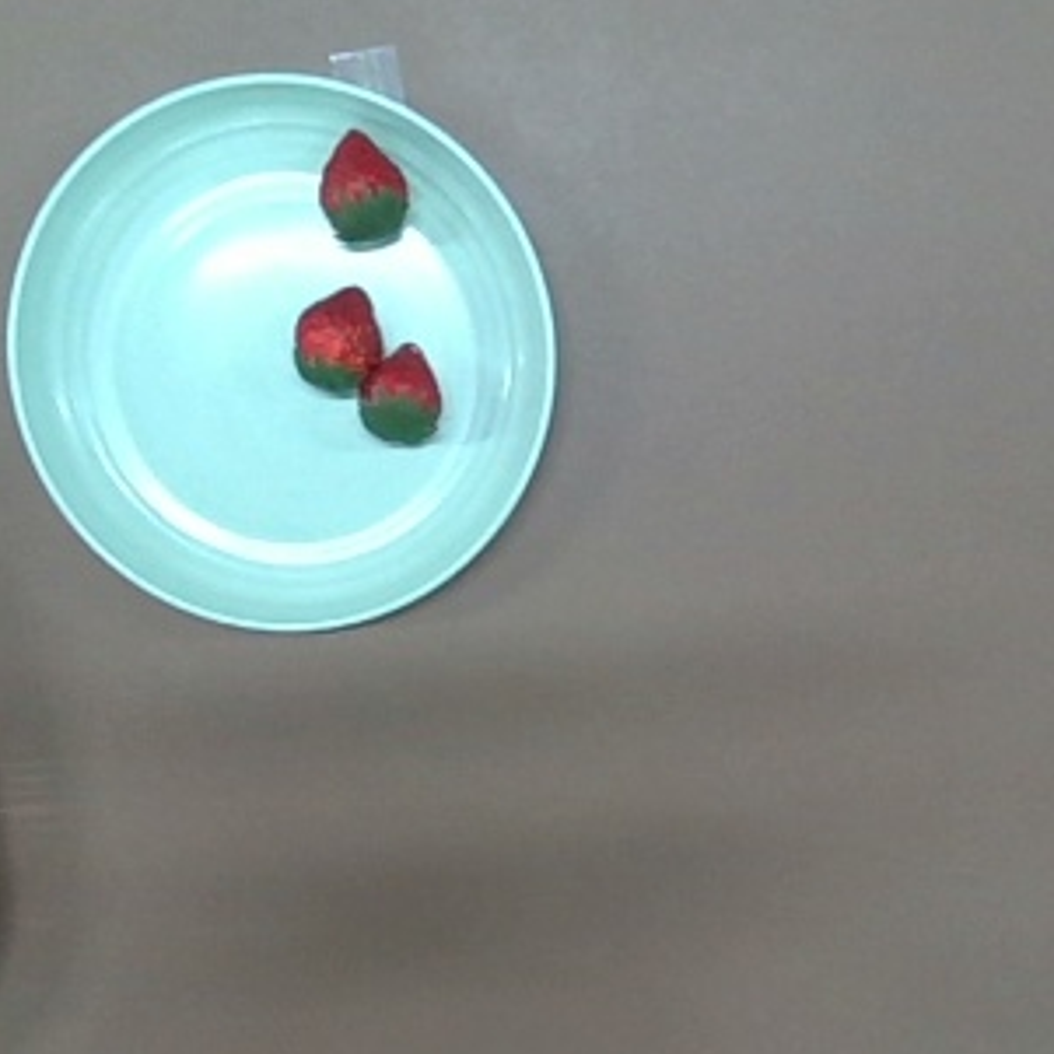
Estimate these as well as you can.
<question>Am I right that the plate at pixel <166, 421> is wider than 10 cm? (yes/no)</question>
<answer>yes</answer>
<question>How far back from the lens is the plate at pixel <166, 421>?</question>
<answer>51.4 cm</answer>
